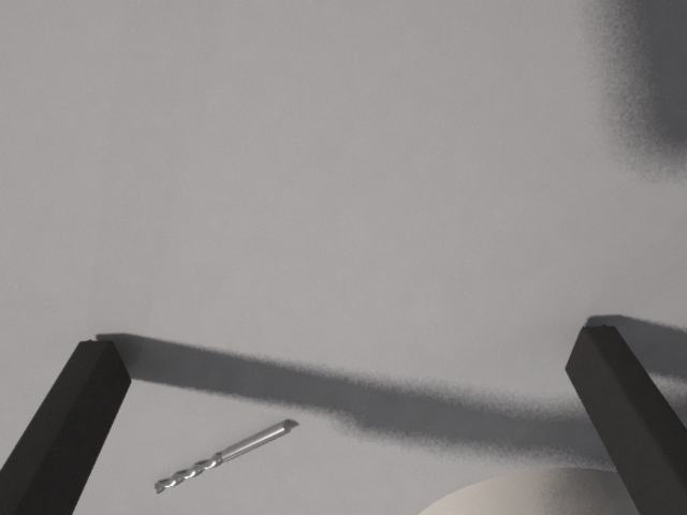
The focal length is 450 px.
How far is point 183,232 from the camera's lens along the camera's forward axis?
8.4 cm

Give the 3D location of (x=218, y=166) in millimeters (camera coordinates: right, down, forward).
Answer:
(-21, -15, 76)

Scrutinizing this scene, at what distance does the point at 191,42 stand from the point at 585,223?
0.07m

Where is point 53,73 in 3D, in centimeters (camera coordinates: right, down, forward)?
(-4.3, -2.7, 6.7)

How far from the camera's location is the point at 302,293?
9.4cm

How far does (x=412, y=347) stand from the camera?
0.342 ft

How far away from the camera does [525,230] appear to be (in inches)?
3.39

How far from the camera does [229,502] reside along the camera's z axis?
14.4 centimetres

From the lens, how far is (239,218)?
0.271ft

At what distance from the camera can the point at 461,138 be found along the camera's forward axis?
0.07 metres

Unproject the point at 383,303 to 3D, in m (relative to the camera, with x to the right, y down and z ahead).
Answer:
(0.009, 0.010, 0.096)

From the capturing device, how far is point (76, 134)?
0.07m

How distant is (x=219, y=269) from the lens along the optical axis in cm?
8.9
